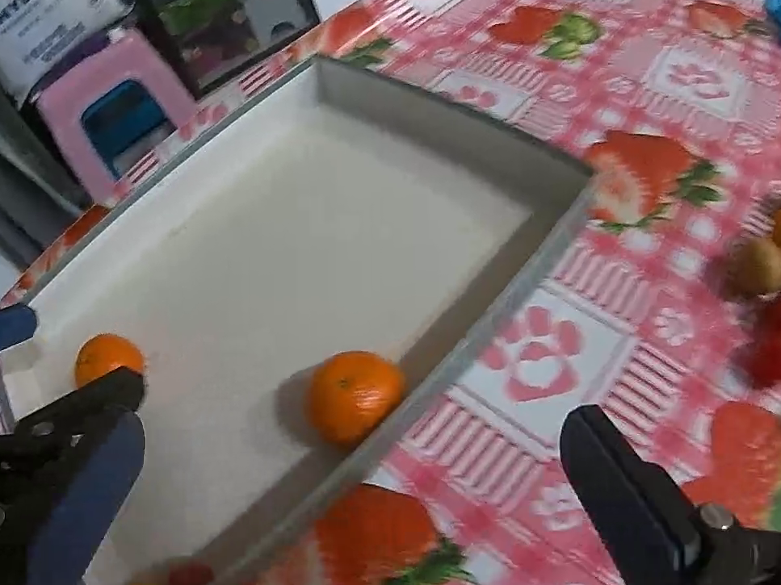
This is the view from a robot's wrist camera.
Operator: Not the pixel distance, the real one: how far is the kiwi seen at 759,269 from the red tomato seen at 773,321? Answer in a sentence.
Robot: The Euclidean distance from the kiwi seen at 759,269 to the red tomato seen at 773,321 measures 2.7 centimetres.
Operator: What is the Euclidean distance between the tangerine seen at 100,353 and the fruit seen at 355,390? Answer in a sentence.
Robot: Measured point to point, the tangerine seen at 100,353 and the fruit seen at 355,390 are 13.0 centimetres apart.
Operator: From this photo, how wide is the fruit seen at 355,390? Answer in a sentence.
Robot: The breadth of the fruit seen at 355,390 is about 3.7 centimetres.
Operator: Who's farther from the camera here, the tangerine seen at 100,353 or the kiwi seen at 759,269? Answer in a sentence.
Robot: Comparing the kiwi seen at 759,269 and the tangerine seen at 100,353, the more distant object is the tangerine.
